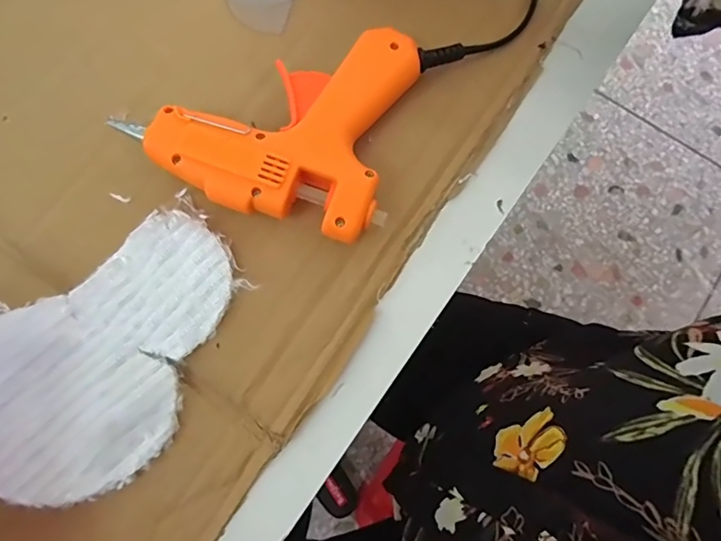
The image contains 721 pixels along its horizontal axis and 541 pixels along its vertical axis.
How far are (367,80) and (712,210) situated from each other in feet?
3.925

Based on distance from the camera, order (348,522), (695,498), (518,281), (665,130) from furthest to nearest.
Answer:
(665,130) → (518,281) → (348,522) → (695,498)

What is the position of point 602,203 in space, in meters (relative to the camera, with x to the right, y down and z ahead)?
(0.541, -0.152, 1.137)

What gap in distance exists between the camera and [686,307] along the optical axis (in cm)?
109.4

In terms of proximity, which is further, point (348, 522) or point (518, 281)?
point (518, 281)

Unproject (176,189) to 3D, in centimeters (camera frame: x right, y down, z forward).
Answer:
(-9.2, -4.1, 25.1)

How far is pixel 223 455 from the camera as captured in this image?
0.767ft

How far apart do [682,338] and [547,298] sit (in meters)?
0.913

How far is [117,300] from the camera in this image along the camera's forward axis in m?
0.238

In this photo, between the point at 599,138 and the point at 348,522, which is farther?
the point at 599,138

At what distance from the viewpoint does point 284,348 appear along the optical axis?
0.244 meters

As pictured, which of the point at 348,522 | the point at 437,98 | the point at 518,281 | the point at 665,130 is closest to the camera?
the point at 437,98

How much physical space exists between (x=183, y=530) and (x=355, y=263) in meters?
0.144

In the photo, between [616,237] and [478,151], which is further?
[616,237]

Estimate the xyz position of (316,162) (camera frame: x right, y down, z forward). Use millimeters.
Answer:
(-21, -51, 236)

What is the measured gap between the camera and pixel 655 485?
19.5 centimetres

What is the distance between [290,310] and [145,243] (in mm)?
76

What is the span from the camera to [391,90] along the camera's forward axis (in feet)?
0.840

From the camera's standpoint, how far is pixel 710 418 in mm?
180

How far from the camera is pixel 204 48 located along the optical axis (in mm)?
275

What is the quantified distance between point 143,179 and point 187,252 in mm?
48

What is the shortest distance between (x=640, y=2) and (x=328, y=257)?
25.2cm

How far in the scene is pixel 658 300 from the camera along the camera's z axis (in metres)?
1.094
